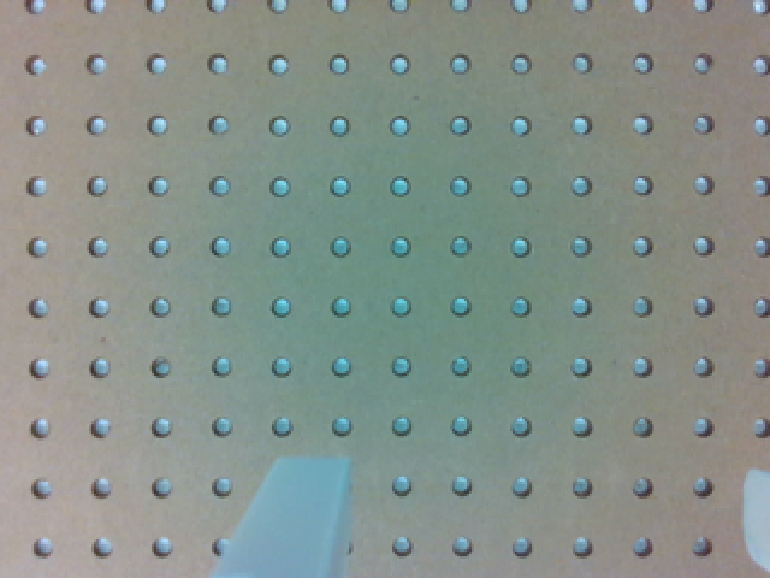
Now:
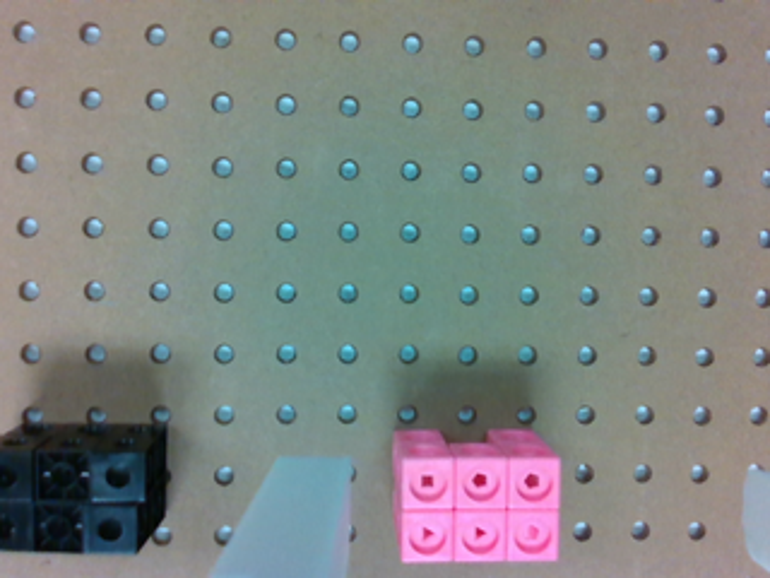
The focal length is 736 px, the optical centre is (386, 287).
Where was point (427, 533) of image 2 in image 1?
out of view
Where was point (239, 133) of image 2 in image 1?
[537, 455]
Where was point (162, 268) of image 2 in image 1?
out of view
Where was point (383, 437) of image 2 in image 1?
out of view
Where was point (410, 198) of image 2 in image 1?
[702, 514]
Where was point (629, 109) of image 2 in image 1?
out of view
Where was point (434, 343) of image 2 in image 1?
out of view
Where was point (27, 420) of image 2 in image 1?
out of view
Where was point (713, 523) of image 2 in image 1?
out of view
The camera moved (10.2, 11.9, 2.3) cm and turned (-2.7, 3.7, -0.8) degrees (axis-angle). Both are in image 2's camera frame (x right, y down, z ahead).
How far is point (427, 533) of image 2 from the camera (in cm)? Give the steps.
In image 1: out of view, so can't triangulate
Estimated depth: about 27.4 cm
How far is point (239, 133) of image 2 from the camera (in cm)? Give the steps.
In image 1: (537, 455)
Lens distortion: small
Corrected for the turn = (537, 455) rotated by (2.7, -3.7, 0.8) degrees = (485, 419)
Shift in y = 419 - 133 = 286 px
Pixels from centre = 419 - 287 = 132 px
Depth = (focal length * move down - pixels from centre * move ahead) / shift = (736 * 11.9 - 132 * 2.3) / 286 = (8758.4 - 303.6) / 286 = 8454.8 / 286 = 29.6 cm
